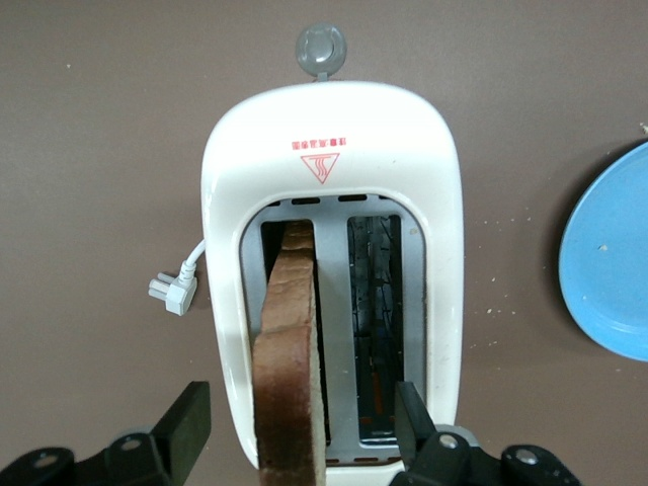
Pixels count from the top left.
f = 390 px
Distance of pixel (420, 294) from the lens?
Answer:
The depth is 0.191 metres.
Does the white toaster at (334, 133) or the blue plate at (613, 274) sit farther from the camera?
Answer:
It would be the blue plate.
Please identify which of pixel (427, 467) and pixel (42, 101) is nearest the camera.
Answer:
It looks like pixel (427, 467) is nearer.
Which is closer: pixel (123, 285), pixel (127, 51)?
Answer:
The closer one is pixel (127, 51).
